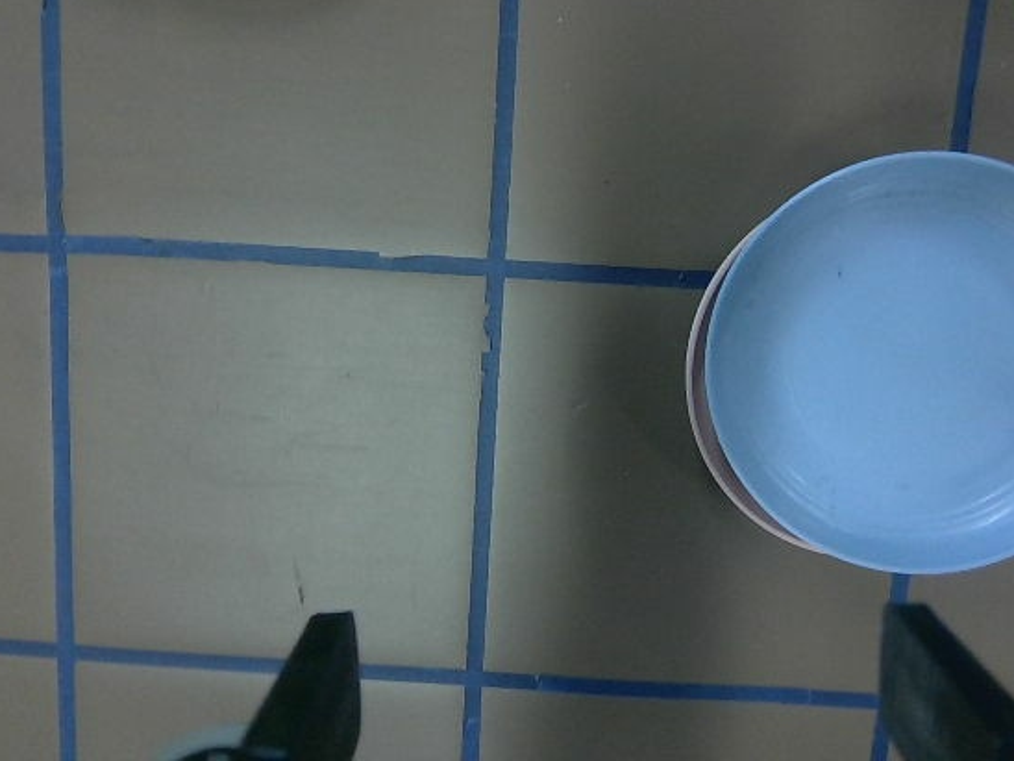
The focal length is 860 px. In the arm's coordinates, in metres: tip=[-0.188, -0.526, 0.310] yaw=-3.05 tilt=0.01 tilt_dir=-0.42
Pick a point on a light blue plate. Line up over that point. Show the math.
Light blue plate: at (922, 334)
Spot straight below the gripper: (580, 361)
Error right in the image ≈ 0.186 m
Error up in the image ≈ 0.013 m
Image right, in the arm's axes = (cos(yaw), sin(yaw)) = (cos(-3.05), sin(-3.05)) = (-0.996, -0.091)
Image up, in the arm's axes = (-sin(yaw), cos(yaw)) = (0.091, -0.996)
Move = error right * image right + error up * image up = 0.186 * (-0.996, -0.091) + 0.013 * (0.091, -0.996) = (-0.184, -0.030) m
Goal = tip + move = (-0.188, -0.526) + (-0.184, -0.030) = (-0.372, -0.556) m
Length of the move = sqrt((-0.184)^2 + (-0.030)^2) = 0.186 m
Lined up already (within 0.02 m)? 0.186 >= 0.02, so no
